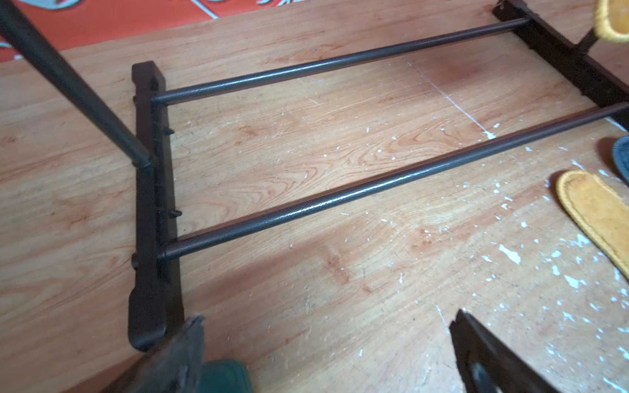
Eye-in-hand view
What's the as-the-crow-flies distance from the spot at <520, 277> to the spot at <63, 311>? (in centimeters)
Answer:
roughly 39.6 cm
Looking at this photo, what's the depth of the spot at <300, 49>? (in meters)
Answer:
I'd estimate 0.366 m.
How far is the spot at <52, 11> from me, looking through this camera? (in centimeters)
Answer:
Somewhere near 31.9 cm.
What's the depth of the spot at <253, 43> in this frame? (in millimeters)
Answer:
Its depth is about 372 mm.
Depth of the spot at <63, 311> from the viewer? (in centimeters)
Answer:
20.5 cm, roughly.
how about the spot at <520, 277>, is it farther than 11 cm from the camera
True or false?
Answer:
true
